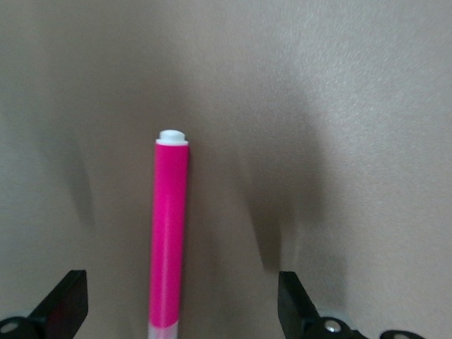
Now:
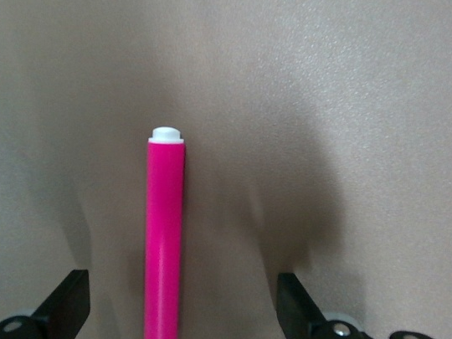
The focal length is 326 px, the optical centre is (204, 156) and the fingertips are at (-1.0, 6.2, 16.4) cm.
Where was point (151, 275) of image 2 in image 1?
[156, 263]
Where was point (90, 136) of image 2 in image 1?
[104, 133]
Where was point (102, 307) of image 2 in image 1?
[110, 289]
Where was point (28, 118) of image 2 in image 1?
[47, 117]
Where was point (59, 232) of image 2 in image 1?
[73, 221]
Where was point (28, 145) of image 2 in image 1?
[47, 141]
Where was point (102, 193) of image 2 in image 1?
[113, 186]
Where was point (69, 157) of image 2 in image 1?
[83, 153]
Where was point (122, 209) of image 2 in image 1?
[131, 201]
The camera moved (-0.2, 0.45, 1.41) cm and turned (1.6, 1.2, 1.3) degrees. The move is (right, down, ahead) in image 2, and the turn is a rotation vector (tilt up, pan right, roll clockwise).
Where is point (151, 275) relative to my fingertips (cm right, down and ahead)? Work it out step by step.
Match in image 1: (156, 263)
Lens distortion: small
Without the rotation = (156, 263) rotated by (-1.6, -1.2, -1.3) degrees = (151, 275)
Shift in x = 151 - 151 = 0 px, too small to triangulate
Depth by eye ~ 13.4 cm
Right of the camera = (x - centre x) * depth / focal length = (151 - 204) * 13.4 / 326 = -2.2 cm
Down from the camera = (y - centre y) * depth / focal length = (275 - 156) * 13.4 / 326 = 4.9 cm
From the fingertips = (right, down, depth) - fingertips = (-2.2, 4.9, 13.4) - (-1.0, 6.2, 16.4) = (-1.2, -1.3, -3.0) cm
Would closing now pinch that exact spot? maybe
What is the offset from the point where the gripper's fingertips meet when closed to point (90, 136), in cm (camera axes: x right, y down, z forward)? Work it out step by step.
Match in image 1: (104, 133)
Lens distortion: small, but the point shifts too little to triangulate reliably
Depth by eye ~ 14.5 cm
Right of the camera = (x - centre x) * depth / focal length = (90 - 204) * 14.5 / 326 = -5.1 cm
Down from the camera = (y - centre y) * depth / focal length = (136 - 156) * 14.5 / 326 = -0.9 cm
From the fingertips = (right, down, depth) - fingertips = (-5.1, -0.9, 14.5) - (-1.0, 6.2, 16.4) = (-4.1, -7.1, -1.9) cm
Would closing now pinch that exact spot? no
